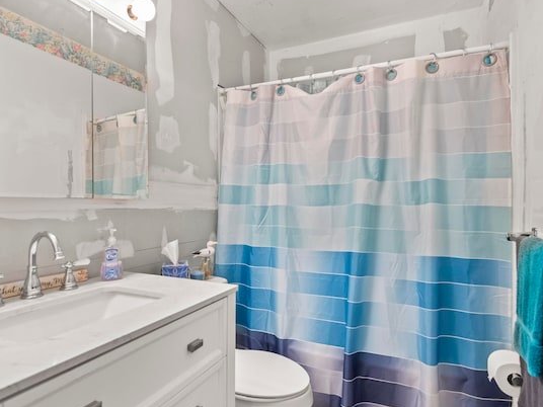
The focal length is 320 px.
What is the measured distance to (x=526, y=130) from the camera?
3.85 ft

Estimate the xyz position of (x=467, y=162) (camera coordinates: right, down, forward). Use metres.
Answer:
(0.89, -0.19, 1.42)

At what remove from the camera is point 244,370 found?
148 centimetres

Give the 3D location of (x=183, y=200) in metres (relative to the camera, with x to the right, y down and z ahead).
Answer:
(-0.47, -0.01, 1.69)

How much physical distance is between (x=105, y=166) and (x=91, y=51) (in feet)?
1.44

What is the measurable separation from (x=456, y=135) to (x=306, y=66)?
1345 millimetres

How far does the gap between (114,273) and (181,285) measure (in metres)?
0.28

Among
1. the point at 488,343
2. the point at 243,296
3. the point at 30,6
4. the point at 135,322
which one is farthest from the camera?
the point at 243,296

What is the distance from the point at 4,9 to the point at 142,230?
885 millimetres

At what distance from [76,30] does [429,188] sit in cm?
158

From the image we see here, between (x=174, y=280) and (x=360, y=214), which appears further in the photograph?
(x=360, y=214)

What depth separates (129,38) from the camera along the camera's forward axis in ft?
4.51

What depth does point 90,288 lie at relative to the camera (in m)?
1.10

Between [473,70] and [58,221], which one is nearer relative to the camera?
[58,221]

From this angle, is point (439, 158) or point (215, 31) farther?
point (215, 31)

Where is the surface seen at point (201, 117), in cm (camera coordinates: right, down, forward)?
(-40, -49, 182)

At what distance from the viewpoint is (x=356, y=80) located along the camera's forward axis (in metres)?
1.63

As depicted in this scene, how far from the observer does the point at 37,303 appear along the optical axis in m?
0.93

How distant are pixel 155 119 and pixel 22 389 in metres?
1.23

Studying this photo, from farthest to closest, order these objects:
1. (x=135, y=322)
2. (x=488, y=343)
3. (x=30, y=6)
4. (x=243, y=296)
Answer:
(x=243, y=296)
(x=488, y=343)
(x=30, y=6)
(x=135, y=322)

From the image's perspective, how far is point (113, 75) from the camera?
4.29 ft

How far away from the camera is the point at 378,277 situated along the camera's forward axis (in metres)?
1.57

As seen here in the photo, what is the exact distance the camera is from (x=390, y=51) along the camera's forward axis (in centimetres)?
216
